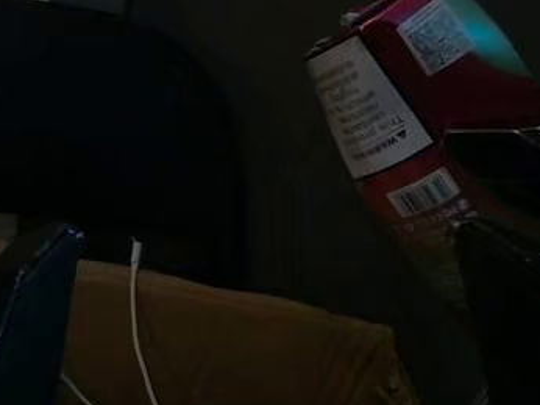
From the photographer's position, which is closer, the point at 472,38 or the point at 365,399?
the point at 472,38

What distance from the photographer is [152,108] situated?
533 mm

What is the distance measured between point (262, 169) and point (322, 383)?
0.215 metres

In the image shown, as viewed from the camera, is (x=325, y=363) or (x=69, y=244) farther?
(x=325, y=363)

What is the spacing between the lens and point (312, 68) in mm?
218

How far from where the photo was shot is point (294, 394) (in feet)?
1.750

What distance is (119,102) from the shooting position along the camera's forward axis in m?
0.518

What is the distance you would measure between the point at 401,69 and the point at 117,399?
15.59 inches

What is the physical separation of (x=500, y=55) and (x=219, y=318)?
0.337 meters

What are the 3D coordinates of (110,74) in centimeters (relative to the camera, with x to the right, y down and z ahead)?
(-13.2, -10.6, 51.3)

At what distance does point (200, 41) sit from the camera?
622 mm

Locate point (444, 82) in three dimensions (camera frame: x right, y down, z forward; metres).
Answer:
(0.053, -0.037, 0.197)

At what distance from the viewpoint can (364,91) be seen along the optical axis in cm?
20.6

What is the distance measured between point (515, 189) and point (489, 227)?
0.095 metres

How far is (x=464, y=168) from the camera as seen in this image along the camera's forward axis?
0.201 meters

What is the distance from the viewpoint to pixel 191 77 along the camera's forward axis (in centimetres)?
55.4

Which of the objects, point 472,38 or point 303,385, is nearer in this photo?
point 472,38

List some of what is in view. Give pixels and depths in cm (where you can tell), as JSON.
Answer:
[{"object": "white cable", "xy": [149, 388]}, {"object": "box wall", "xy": [244, 357], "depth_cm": 50.8}, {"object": "red carton", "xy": [401, 93], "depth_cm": 20.1}]
